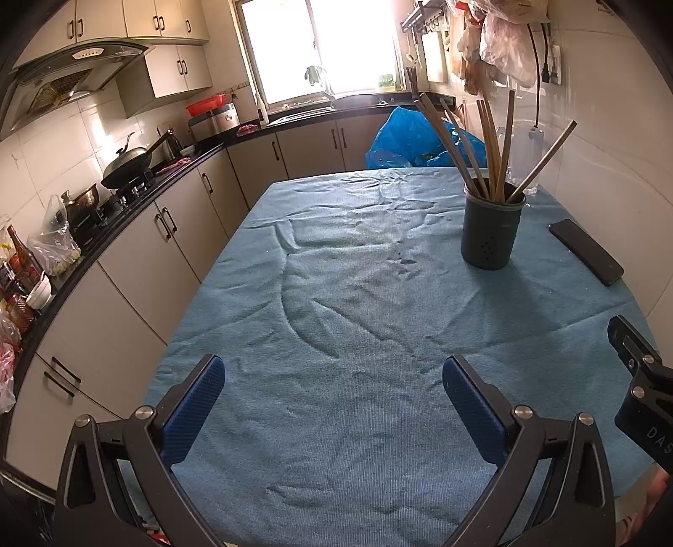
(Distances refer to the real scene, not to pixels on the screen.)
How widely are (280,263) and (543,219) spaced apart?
1.584ft

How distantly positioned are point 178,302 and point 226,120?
3.715ft

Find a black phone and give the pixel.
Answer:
[586, 252]

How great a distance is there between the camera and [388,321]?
272mm

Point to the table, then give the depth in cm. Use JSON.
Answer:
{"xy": [336, 295], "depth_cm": 31.4}

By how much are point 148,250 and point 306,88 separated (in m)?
1.71

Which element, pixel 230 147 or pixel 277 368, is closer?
pixel 277 368

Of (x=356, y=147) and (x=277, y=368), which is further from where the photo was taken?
(x=356, y=147)

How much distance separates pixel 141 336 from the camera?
77.9 cm

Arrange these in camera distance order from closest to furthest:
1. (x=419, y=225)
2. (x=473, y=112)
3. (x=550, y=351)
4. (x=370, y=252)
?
1. (x=550, y=351)
2. (x=370, y=252)
3. (x=419, y=225)
4. (x=473, y=112)

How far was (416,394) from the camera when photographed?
0.21 m

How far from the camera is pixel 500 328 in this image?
0.23 m

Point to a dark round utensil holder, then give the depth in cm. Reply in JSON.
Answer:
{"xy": [490, 234], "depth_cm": 26.5}

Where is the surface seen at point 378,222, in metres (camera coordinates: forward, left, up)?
(0.419, -0.073, 0.098)

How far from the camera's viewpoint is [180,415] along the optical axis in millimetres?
65

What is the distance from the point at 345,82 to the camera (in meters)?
1.57

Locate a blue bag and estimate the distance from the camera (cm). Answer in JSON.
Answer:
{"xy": [417, 141], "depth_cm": 76.1}

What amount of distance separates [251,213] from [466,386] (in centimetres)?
53.9

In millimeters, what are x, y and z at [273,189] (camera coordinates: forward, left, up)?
(618, 155, 235)

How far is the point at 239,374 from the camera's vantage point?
0.25 meters

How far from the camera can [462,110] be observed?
1011 mm
